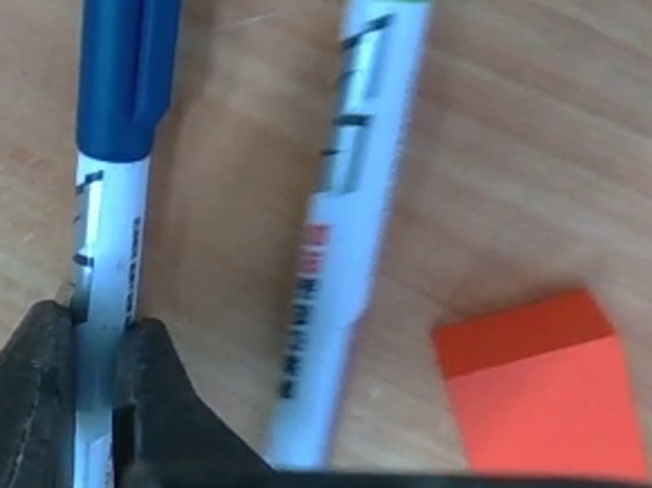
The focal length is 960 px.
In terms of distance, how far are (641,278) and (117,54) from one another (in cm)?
8.5

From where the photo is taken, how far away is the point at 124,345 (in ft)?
0.40

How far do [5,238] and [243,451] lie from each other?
0.220 feet

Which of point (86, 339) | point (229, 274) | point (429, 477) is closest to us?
point (429, 477)

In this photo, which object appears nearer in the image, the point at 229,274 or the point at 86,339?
the point at 86,339

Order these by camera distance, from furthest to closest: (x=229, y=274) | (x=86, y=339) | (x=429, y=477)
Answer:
(x=229, y=274)
(x=86, y=339)
(x=429, y=477)

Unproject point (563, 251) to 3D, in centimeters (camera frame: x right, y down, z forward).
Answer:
(3.4, 0.1, 15.1)

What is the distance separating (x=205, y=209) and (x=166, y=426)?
52mm

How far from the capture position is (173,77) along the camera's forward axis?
132 mm

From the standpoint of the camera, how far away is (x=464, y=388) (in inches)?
5.70

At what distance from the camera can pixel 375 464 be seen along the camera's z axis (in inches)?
6.50

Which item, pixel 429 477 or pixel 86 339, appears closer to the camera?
pixel 429 477

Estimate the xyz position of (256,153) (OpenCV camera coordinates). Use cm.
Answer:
(-1.0, -1.3, 13.9)

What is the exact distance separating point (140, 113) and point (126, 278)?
2.4cm

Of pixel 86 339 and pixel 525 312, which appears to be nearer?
pixel 86 339

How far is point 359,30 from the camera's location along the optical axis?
123mm

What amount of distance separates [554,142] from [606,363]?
0.03 m

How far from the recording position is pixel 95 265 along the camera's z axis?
0.13 meters

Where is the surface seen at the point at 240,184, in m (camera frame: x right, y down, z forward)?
(-0.013, -0.009, 0.141)

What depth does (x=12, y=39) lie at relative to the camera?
12.8 cm

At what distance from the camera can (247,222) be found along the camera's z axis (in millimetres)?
144

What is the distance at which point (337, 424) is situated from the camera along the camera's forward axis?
0.15 m

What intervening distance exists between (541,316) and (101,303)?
65 millimetres
